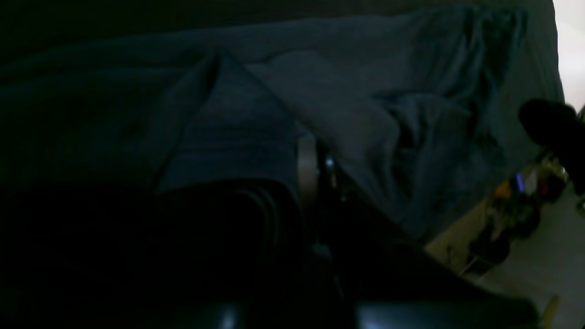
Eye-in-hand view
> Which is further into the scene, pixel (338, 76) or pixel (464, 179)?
Pixel (464, 179)
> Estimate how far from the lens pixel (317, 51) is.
0.156m
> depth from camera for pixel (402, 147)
0.194m
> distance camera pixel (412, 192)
0.207m
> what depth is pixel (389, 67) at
0.195m
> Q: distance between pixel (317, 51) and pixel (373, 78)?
0.054m
